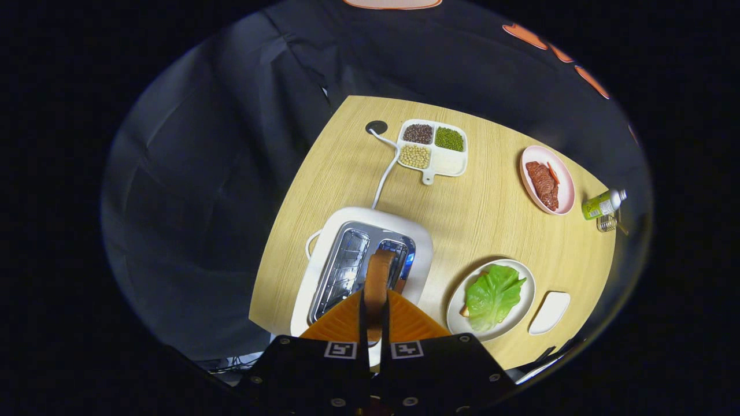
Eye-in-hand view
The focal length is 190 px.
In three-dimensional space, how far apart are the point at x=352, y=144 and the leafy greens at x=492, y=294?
48.3 cm
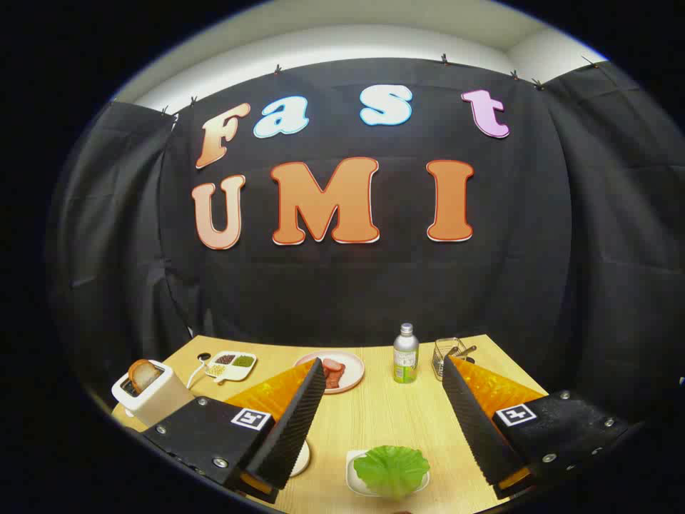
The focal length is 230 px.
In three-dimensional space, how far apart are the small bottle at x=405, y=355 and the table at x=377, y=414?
18.1 cm
